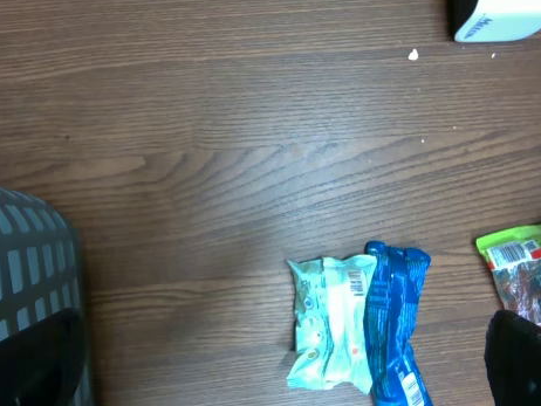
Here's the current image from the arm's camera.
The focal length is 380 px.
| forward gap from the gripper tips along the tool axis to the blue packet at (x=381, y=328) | 0.191 m |
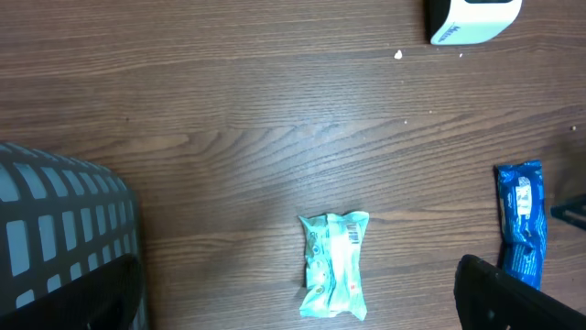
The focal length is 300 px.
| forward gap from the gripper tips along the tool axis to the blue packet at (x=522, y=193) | 0.256 m |
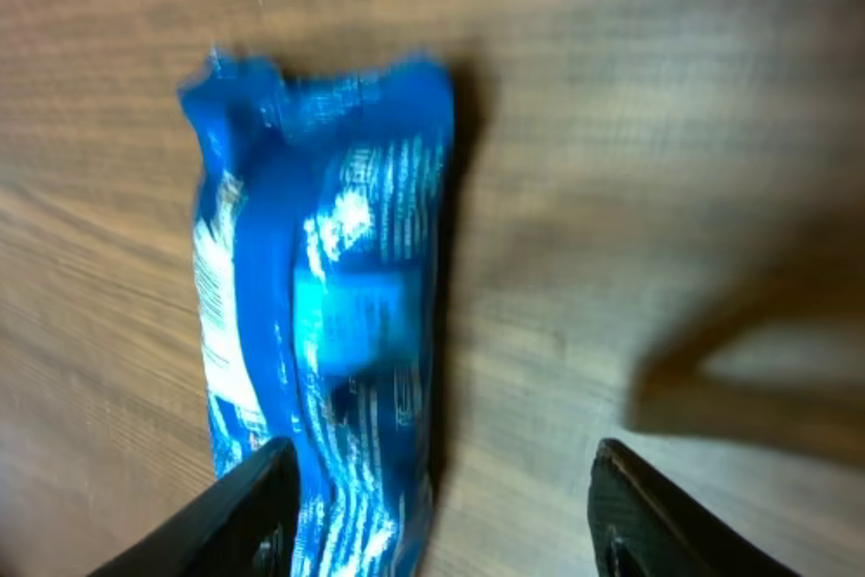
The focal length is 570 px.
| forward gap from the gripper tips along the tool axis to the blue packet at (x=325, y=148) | 0.021 m |
